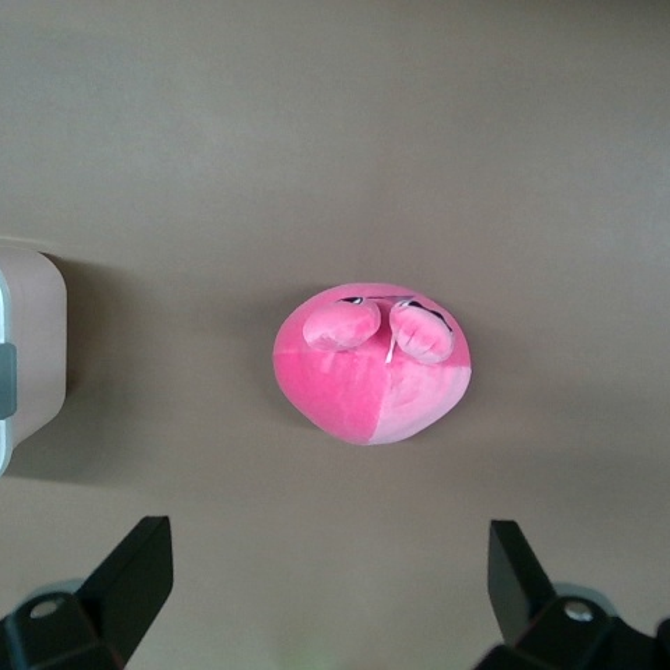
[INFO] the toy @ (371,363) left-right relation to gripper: right
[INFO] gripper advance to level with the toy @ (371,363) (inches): 11
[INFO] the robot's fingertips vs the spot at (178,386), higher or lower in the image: lower
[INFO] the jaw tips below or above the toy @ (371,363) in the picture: below
